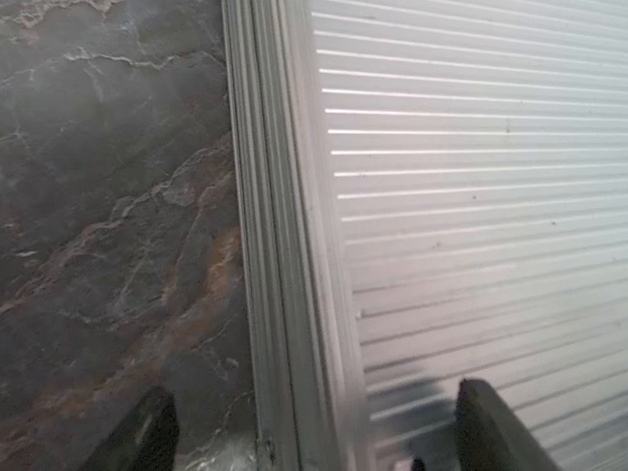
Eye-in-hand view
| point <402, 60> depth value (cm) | 11.8 |
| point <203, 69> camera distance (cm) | 15.7 |
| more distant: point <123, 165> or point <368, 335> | point <123, 165> |
